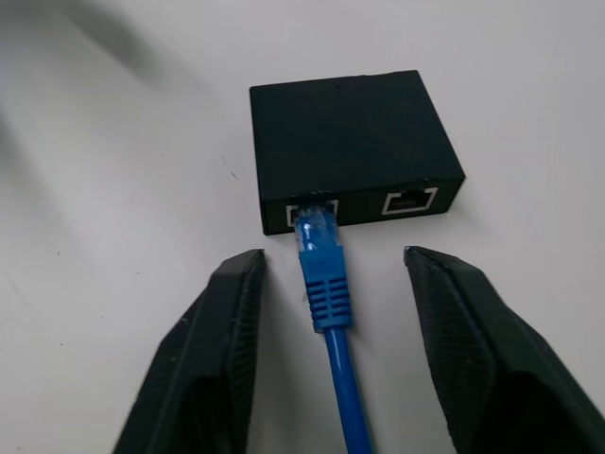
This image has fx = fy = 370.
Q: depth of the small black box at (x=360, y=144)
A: 10.2 centimetres
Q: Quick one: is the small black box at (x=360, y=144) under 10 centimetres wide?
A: yes
